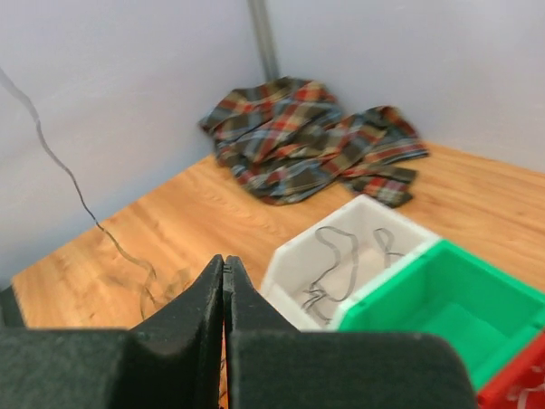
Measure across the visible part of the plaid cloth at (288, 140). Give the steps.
Actual size ≈ 40.3 cm
Edge pixels: (212, 139), (422, 143)
Size in the image = √((422 − 212)² + (143 − 139)²) = 210 px
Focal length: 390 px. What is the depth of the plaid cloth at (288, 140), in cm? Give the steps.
Distance from the camera = focal length × actual size ÷ size in the image = 390 × 40.3 ÷ 210 = 74.8 cm
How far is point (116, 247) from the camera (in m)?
0.686
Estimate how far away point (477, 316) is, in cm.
41.9
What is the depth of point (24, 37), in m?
0.613
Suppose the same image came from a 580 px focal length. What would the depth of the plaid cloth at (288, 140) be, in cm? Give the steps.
Distance from the camera = focal length × actual size ÷ size in the image = 580 × 40.3 ÷ 210 = 111.3 cm
